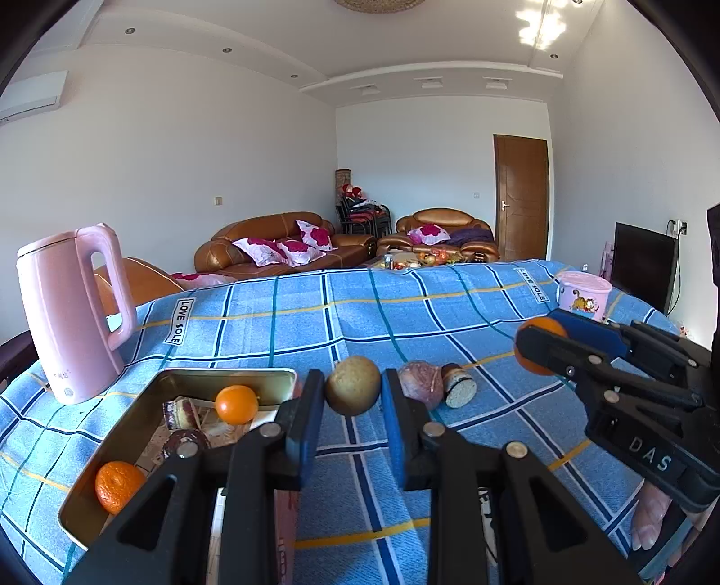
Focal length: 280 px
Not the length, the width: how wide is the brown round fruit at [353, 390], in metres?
0.022 metres
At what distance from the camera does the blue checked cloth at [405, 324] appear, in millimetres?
373 millimetres
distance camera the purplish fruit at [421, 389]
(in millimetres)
209 millimetres
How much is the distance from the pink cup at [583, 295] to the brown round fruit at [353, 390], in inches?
15.6 inches
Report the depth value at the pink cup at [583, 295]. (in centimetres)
30.1 centimetres
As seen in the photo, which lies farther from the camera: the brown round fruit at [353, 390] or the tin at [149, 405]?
the tin
